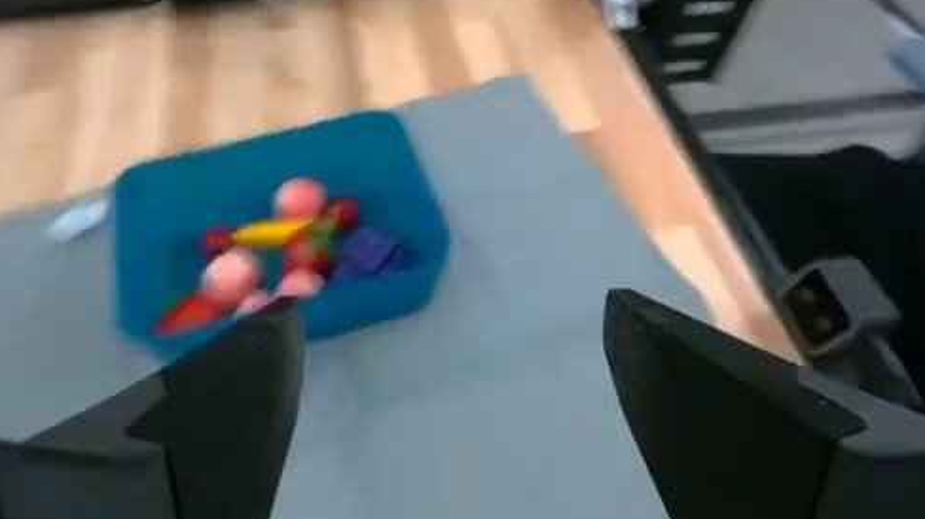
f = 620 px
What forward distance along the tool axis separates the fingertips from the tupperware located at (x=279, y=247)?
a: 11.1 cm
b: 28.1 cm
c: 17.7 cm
b
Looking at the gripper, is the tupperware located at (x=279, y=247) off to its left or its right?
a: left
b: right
a
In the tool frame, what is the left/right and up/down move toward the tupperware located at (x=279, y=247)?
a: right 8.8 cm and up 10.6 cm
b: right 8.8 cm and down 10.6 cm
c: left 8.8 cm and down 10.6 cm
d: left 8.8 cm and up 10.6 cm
c
